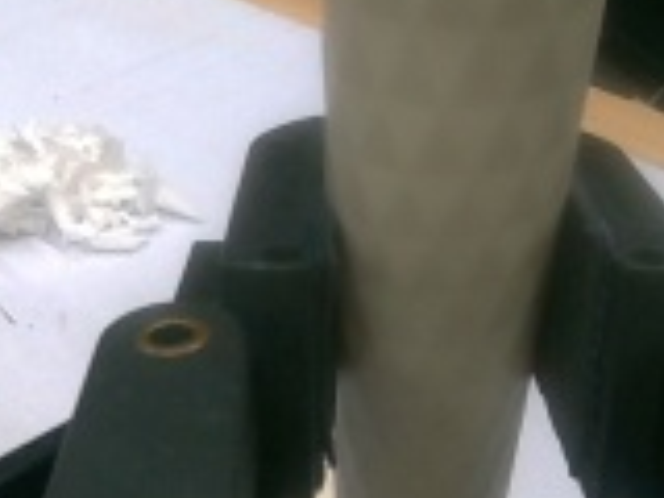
Compute the depth of the spot at pixel [379, 151] in camera coordinates. Round it. -> 3 inches
The spot at pixel [230, 429] is less than 2 inches from camera, true? (yes/no) -> no
Which of the spot at pixel [645, 383] or the spot at pixel [176, 114] is the shorter distance from the camera? -> the spot at pixel [645, 383]
Now find how far the spot at pixel [388, 139] is from the spot at pixel [230, 429]. Round it. -> 1 inch
How far does the spot at pixel [367, 197] lie from the point of view of this shot? Round it. -> 3 inches
